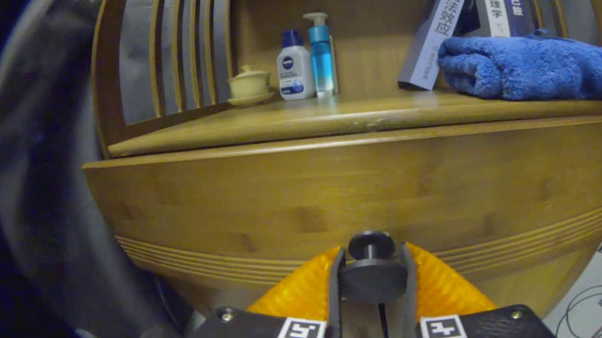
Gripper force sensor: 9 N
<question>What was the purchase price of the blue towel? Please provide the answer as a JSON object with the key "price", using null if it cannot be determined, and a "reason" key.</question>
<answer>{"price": null, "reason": "The purchase price cannot be determined from the photo."}</answer>
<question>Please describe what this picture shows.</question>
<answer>A gripper with orange fingers is positioned at a round dark knob on the front of a curved wooden piece of furniture, on top of which are a small lidded cup, two bottles, a blue towel and some boxes or books.</answer>
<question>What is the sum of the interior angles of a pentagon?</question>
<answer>540 degrees</answer>
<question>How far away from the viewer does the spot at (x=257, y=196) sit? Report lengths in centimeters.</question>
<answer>16.2</answer>
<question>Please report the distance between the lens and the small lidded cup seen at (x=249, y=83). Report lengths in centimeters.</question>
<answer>43.9</answer>
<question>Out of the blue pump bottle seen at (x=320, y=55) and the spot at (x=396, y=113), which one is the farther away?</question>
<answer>blue pump bottle seen at (x=320, y=55)</answer>
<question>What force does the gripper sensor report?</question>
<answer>The gripper force sensor reports 9 N.</answer>
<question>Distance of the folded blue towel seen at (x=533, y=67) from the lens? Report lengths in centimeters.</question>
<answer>11.8</answer>
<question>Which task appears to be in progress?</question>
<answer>Apparently grasping a knob to open a drawer</answer>
